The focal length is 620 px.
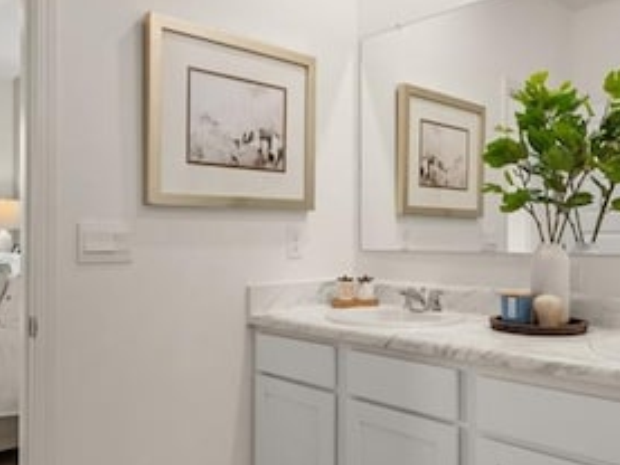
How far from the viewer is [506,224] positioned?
81.0 inches

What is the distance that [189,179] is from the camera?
2.01 metres

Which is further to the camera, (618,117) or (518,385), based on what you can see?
(618,117)

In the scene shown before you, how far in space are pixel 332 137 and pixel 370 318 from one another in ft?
2.50

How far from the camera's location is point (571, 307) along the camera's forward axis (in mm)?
1850

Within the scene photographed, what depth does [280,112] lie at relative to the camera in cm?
225

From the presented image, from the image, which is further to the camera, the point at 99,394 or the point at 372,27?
the point at 372,27

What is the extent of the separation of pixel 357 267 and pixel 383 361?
32.8 inches

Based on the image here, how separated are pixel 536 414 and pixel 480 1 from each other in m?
1.44

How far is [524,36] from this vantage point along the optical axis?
1986 mm

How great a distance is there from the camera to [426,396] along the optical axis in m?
1.62

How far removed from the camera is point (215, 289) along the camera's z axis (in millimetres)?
2108

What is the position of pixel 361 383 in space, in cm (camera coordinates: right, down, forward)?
(15, 44, 179)

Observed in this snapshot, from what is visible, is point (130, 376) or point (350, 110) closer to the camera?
point (130, 376)

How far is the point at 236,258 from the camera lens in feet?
7.09

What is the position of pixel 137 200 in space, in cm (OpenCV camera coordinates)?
(-53, -10, 192)

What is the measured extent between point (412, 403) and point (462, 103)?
1107 millimetres

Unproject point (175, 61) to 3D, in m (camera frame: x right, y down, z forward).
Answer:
(-0.42, -0.54, 1.98)

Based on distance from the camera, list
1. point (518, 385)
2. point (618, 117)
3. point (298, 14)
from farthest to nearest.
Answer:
point (298, 14), point (618, 117), point (518, 385)

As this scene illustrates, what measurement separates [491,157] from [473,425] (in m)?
0.80

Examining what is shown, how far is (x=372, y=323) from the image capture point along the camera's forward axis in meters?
2.02

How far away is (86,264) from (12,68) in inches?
173

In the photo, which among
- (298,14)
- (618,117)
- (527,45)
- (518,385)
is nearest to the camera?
(518,385)
